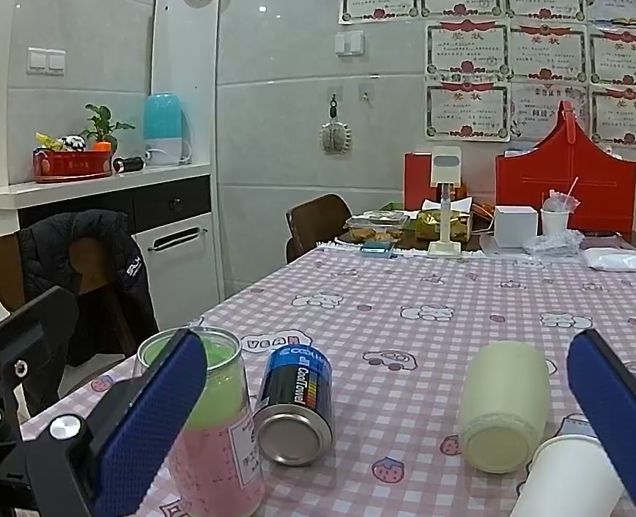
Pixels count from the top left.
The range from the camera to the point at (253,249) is 1.785 metres.
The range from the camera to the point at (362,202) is 1.564 metres.
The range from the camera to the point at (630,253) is 0.781 metres.
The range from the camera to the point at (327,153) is 1.569 metres.
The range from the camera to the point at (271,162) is 1.664 metres.
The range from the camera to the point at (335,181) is 1.583 metres.
